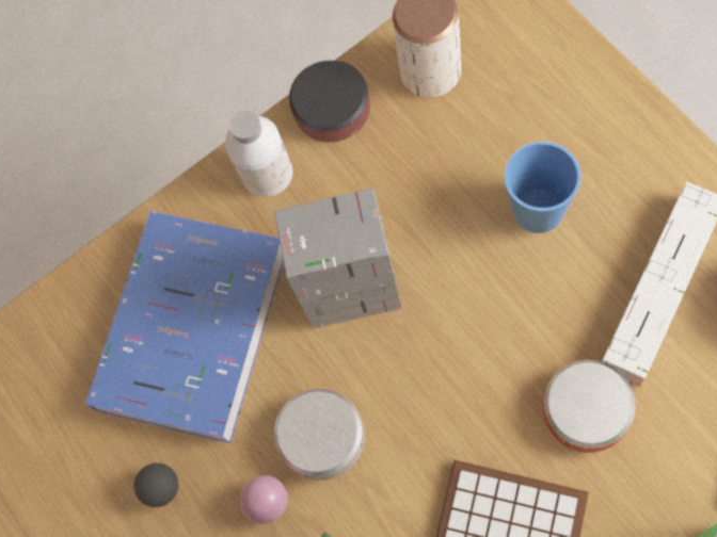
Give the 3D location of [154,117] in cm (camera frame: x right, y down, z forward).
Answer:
(-39.3, -29.0, 216.5)

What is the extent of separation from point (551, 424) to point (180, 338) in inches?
14.65

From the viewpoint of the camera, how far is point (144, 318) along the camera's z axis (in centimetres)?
113.0

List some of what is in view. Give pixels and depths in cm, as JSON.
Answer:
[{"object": "book", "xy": [188, 326], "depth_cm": 112.2}, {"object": "box", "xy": [664, 282], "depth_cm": 107.9}, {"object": "bottle", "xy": [258, 153], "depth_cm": 111.3}]

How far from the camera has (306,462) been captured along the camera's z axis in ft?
3.49

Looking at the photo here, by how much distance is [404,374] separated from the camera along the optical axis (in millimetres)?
1118

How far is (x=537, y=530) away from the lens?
1.04 m

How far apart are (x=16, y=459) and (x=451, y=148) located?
0.55m

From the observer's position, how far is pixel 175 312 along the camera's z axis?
1.13 m

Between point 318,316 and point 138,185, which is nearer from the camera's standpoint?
point 318,316

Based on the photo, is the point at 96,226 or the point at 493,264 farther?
the point at 96,226

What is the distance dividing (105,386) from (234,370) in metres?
0.13

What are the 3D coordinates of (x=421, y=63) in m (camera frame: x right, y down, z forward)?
(0.065, -0.209, 1.140)

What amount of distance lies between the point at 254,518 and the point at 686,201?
520 millimetres

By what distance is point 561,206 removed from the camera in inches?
41.78

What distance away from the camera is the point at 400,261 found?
3.795 feet

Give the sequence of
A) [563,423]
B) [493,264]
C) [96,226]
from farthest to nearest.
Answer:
[96,226]
[493,264]
[563,423]

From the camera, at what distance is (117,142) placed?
7.073ft
